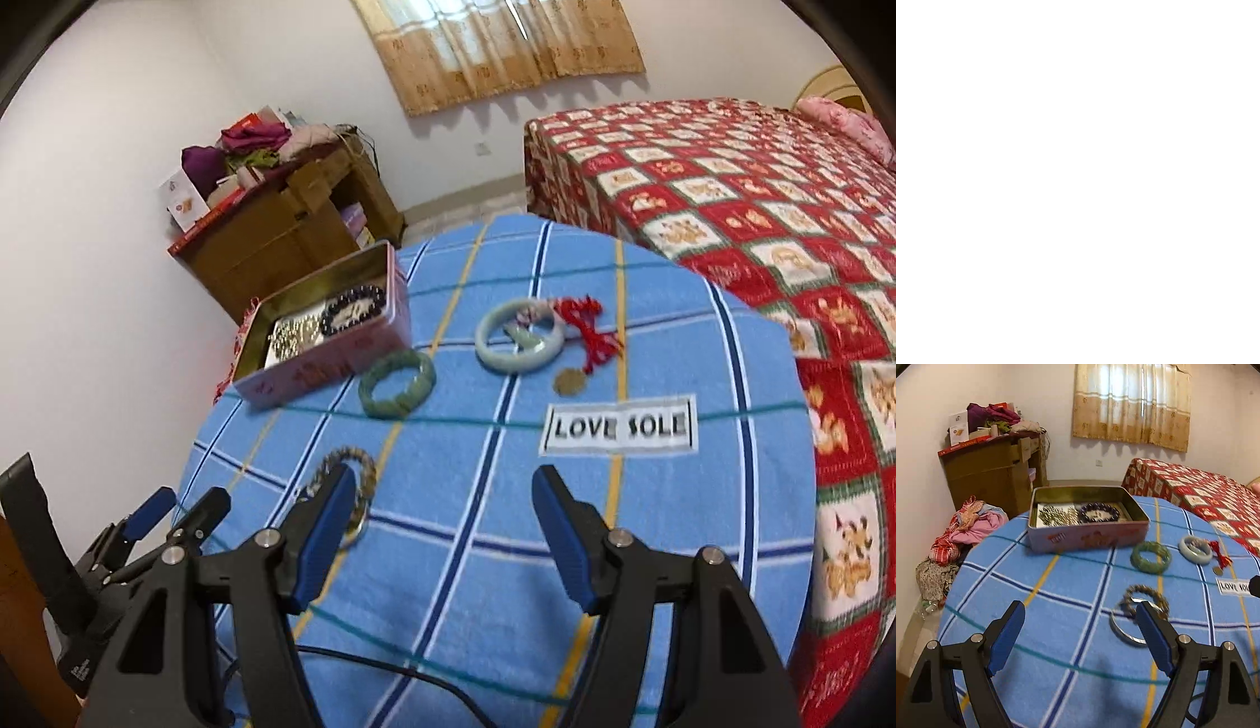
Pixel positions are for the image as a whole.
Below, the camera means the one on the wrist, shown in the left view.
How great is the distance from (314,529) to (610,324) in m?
0.23

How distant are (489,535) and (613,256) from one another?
0.839 feet

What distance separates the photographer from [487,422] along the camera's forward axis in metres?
0.23

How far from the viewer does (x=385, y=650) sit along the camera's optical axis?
14.8 cm

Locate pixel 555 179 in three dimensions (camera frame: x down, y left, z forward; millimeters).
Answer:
(-583, -341, 824)

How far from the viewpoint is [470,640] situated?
0.457ft

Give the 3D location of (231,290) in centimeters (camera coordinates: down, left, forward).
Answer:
(-38.8, 87.5, 123.2)

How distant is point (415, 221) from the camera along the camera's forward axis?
215.5cm

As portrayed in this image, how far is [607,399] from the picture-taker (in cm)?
19.8

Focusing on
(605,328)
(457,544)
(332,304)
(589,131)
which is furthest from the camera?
(589,131)

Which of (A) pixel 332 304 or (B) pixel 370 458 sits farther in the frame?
(A) pixel 332 304

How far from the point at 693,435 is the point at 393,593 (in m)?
0.19

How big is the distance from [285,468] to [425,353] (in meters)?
0.16

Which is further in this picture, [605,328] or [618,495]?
[605,328]

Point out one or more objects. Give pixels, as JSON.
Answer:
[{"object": "brown bracelet", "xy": [369, 481]}, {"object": "black cable", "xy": [390, 665]}]

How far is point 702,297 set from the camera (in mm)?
190

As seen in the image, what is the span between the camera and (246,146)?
106.2 cm

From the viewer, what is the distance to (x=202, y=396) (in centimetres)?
113.6
